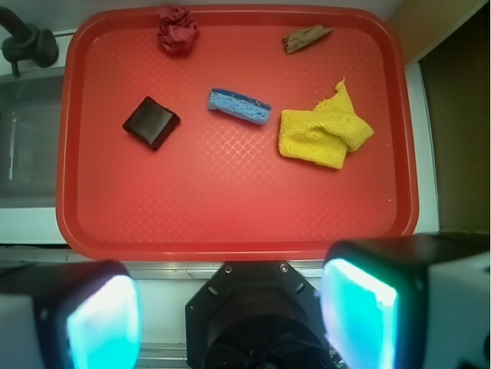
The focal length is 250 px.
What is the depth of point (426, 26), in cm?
25.3
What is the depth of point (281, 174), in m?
0.291
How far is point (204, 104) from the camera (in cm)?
29.8
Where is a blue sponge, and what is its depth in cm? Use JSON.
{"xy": [238, 105], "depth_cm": 28.2}
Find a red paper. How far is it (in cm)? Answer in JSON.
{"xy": [176, 30], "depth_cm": 28.6}
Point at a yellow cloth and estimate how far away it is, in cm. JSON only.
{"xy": [321, 130], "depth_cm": 28.2}
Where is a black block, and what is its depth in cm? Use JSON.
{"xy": [152, 121], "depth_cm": 27.9}
